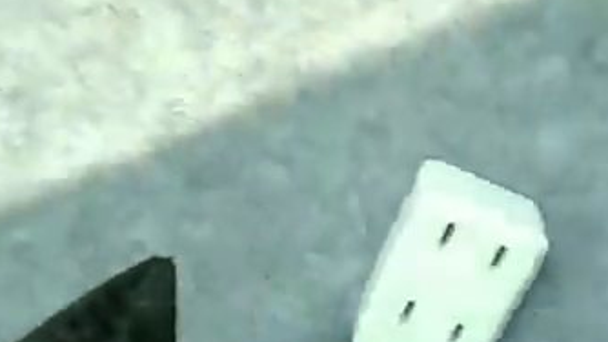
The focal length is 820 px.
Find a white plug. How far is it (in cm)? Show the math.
Location: (465, 248)
Opposite edges: (379, 256), (509, 316)
Apparent size = sqrt((509 - 379)^2 + (316 - 256)^2) = 143 px
Physical size: about 3.0 cm
Distance = focal length * physical size / apparent size = 820 * 3.0 / 143 = 17.2 cm
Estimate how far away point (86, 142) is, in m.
0.20
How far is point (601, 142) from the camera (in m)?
0.18
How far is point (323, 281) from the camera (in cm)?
20.1
